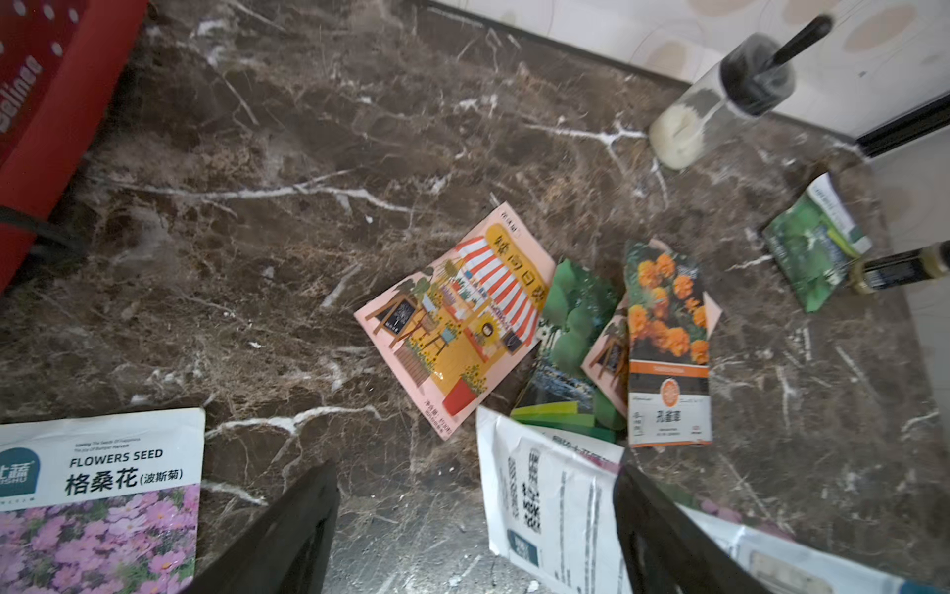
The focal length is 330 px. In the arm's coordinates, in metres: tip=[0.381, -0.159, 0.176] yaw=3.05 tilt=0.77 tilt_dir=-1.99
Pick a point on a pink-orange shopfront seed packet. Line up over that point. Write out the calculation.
Pink-orange shopfront seed packet: at (450, 326)
Where the gripper would land: (405, 424)
Gap right in the image ≈ 0.033 m
Gap up in the image ≈ 0.069 m
Image right, in the arm's axes = (cos(yaw), sin(yaw)) = (cos(3.05), sin(3.05)) = (-0.996, 0.091)
Image up, in the arm's axes = (-sin(yaw), cos(yaw)) = (-0.091, -0.996)
Move = gap right * image right + gap up * image up = 0.033 * (-0.996, 0.091) + 0.069 * (-0.091, -0.996) = (-0.039, -0.066) m
Target = tip + move = (0.381, -0.159) + (-0.039, -0.066) = (0.342, -0.225) m
Distance to move = sqrt((-0.039)^2 + (-0.066)^2) = 0.077 m
Lined up before the move (within 0.02 m)? 0.077 >= 0.02, so no
